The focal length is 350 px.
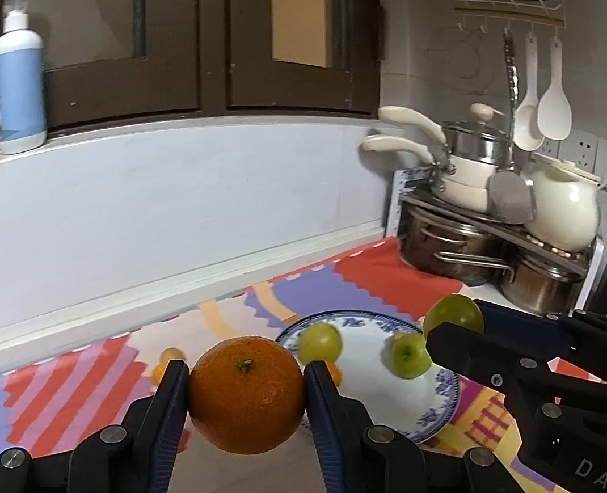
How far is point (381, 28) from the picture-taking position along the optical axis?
0.596 metres

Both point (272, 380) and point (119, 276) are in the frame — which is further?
point (119, 276)

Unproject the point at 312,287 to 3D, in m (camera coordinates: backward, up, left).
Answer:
(-0.528, -0.062, -0.014)

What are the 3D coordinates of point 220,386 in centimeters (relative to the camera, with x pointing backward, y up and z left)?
(-9.4, -4.1, 2.4)

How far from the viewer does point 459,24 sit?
53.1cm

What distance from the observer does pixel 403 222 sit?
65.4cm

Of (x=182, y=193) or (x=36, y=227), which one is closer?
(x=36, y=227)

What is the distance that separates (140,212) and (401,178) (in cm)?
45.4

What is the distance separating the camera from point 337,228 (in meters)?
0.610

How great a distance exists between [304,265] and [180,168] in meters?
0.257

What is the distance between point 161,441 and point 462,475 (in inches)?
2.87

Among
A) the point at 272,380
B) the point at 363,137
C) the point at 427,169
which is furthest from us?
the point at 427,169

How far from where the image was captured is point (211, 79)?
17.02 inches

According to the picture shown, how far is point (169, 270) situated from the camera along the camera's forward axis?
0.414 metres

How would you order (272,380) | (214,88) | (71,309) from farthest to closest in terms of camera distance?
(214,88)
(71,309)
(272,380)

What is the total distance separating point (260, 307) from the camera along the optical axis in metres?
0.477

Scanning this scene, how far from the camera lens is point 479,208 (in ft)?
1.771

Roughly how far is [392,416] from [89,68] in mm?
510

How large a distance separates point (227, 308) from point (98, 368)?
0.187 meters

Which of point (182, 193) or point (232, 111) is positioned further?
point (232, 111)

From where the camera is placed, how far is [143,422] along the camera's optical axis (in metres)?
0.073

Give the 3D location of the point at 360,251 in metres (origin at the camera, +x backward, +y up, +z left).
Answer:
(-0.627, -0.008, -0.103)

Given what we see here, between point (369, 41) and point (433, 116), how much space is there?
20.6 cm
